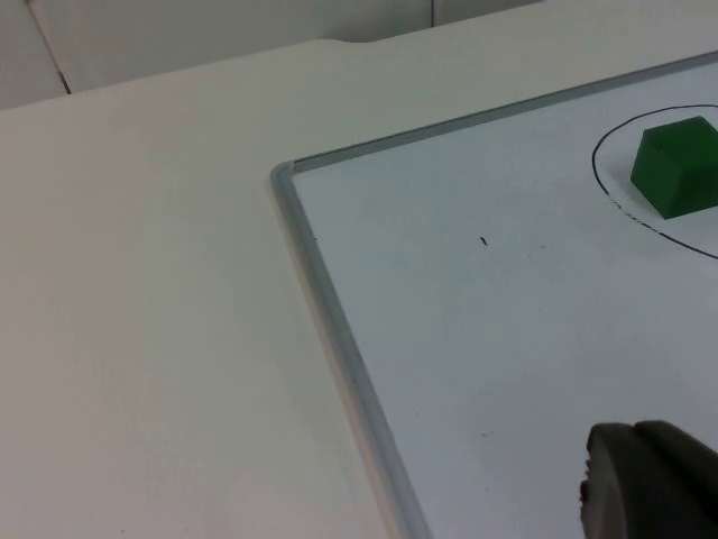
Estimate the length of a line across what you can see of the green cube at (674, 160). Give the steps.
Actual span ≈ 6.9 cm
Endpoints: (674, 122), (674, 216)
Span in the image = 216 - 122 = 94 px
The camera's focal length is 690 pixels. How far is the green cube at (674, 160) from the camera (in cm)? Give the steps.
Distance = focal length × actual span / span in the image = 690 × 6.9 / 94 = 50.6 cm
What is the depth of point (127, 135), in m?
0.645
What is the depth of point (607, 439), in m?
0.111
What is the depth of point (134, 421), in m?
0.439
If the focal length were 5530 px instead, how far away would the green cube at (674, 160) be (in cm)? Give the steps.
Distance = focal length × actual span / span in the image = 5530 × 6.9 / 94 = 405.9 cm
